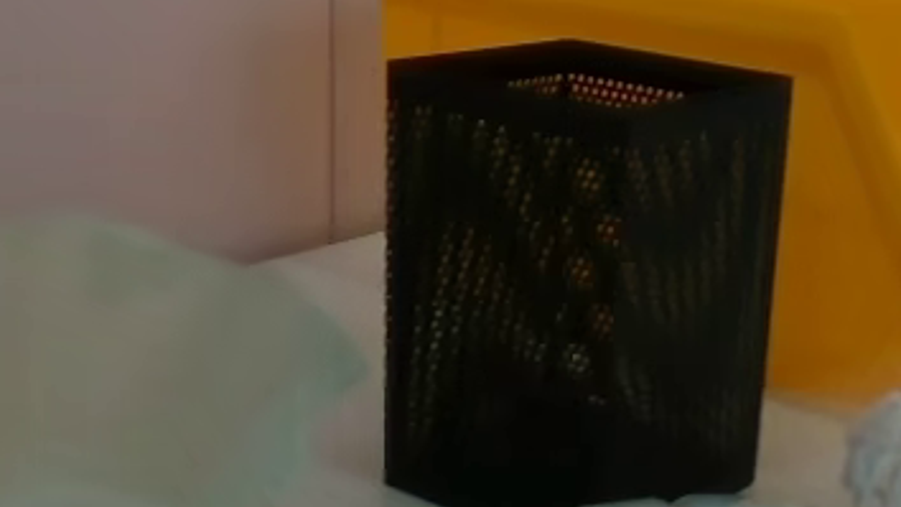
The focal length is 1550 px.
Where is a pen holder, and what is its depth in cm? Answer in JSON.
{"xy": [586, 192], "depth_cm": 33.5}
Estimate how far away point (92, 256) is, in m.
0.400
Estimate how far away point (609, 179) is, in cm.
33.1
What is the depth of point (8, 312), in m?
0.397
